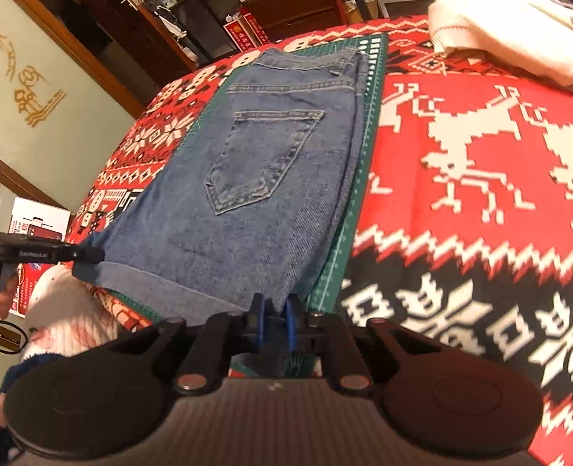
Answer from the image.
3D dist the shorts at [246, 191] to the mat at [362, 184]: 4 inches.
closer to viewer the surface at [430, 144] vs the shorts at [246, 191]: The surface at [430, 144].
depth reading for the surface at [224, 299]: 7 inches.
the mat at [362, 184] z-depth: 8 inches.
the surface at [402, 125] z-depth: 9 inches.
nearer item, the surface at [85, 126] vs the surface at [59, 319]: The surface at [59, 319].
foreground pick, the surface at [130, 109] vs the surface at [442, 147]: The surface at [442, 147].
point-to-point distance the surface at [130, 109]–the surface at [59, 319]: 57 inches.
